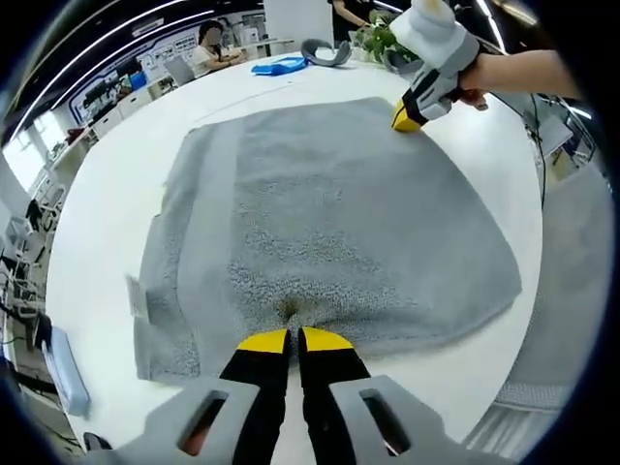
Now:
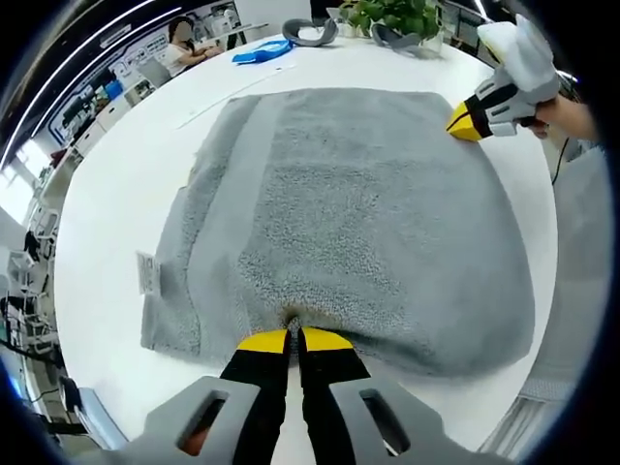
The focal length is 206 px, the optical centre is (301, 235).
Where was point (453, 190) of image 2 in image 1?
[417, 184]
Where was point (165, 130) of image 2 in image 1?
[181, 123]
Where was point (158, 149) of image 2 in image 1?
[172, 138]
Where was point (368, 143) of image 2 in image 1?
[345, 145]
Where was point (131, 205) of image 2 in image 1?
[141, 179]
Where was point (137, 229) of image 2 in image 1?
[142, 196]
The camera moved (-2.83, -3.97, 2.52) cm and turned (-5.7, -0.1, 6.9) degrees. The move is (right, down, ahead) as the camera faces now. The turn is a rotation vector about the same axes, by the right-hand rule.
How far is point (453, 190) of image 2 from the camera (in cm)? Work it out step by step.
Match in image 1: (417, 184)
Lens distortion: too large to triangulate
Estimated depth ~ 13.9 cm
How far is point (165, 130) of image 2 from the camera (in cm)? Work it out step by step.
Match in image 1: (181, 123)
Lens distortion: too large to triangulate
Estimated depth ~ 28.1 cm
